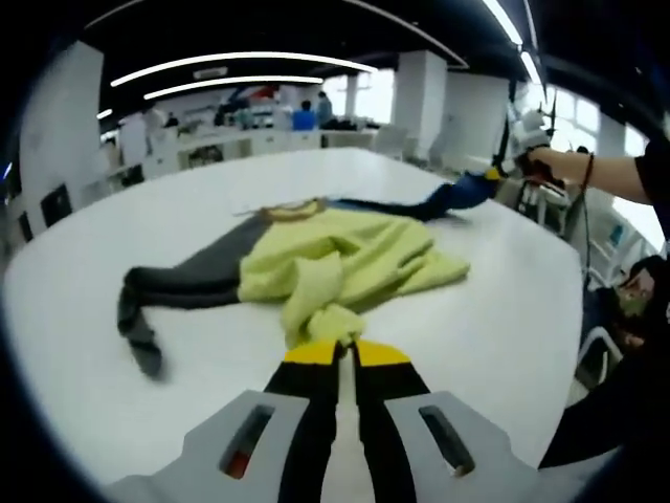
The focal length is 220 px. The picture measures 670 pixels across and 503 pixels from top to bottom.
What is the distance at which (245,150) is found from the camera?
2199mm

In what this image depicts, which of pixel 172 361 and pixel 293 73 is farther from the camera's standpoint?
pixel 293 73

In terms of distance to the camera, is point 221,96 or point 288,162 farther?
point 221,96

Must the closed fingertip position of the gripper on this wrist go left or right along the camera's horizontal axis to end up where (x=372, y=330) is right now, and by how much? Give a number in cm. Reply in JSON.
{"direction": "right", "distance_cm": 3.0}

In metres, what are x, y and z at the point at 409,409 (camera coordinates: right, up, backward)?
(0.021, -0.051, -0.054)

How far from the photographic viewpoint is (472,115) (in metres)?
3.562

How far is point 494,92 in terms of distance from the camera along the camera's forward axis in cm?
295.7

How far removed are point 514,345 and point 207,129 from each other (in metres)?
6.083

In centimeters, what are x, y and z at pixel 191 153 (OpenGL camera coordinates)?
(-307.2, 186.6, -341.2)

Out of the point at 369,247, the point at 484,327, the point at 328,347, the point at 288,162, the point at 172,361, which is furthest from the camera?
the point at 288,162

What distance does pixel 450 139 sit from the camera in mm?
4171

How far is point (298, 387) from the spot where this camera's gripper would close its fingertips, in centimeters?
5.8

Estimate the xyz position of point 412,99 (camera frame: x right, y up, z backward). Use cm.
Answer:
(134.6, 287.5, -350.7)

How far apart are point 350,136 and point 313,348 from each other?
321.5cm

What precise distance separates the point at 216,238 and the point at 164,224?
0.170m

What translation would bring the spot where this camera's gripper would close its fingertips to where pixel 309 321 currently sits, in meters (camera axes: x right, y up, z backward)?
(-0.029, -0.016, -0.067)

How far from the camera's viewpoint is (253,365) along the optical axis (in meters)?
0.161

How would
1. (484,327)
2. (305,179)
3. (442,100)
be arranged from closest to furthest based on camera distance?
(484,327) < (305,179) < (442,100)

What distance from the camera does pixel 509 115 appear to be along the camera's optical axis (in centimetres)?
58.5

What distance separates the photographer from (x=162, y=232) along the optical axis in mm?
328

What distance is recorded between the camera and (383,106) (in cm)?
448.2

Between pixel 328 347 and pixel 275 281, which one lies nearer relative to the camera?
pixel 328 347

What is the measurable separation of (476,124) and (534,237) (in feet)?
15.325

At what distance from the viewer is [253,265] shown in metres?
0.263

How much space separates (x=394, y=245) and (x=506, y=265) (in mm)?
209

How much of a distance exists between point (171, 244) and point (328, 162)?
0.636 meters

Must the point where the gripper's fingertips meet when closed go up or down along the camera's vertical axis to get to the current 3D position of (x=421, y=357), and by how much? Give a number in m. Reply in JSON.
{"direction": "down", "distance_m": 0.052}
